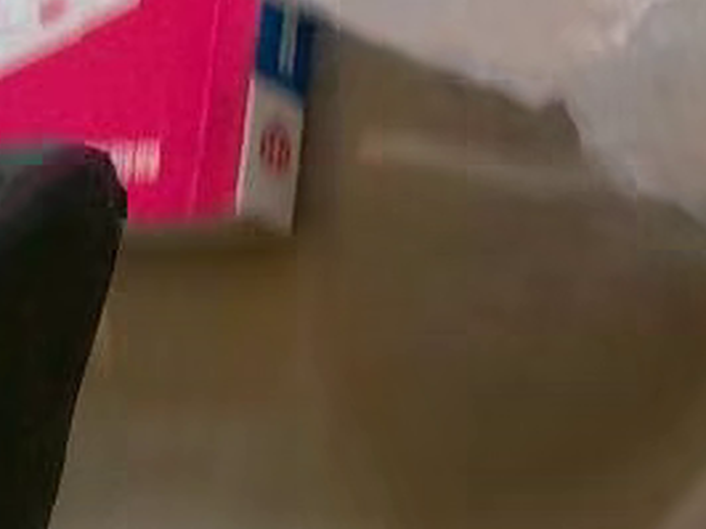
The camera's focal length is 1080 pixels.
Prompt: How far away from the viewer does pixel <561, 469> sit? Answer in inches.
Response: 4.7in.

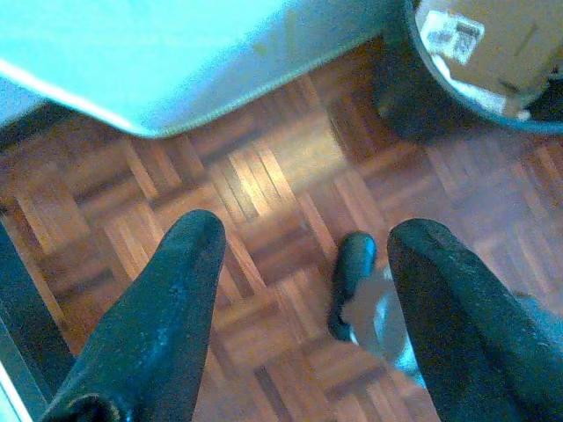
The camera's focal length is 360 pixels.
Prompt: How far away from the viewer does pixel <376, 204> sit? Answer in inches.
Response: 25.4in.

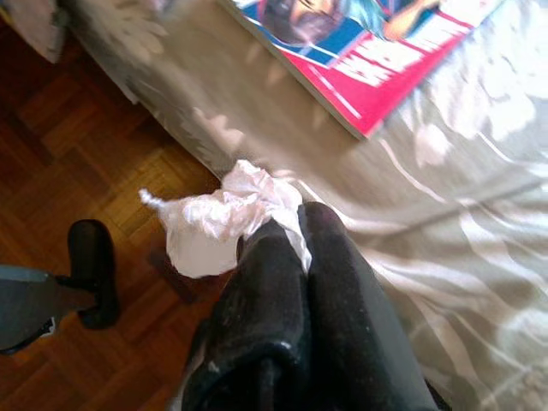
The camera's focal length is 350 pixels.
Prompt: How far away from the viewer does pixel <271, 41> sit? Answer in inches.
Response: 9.1in.

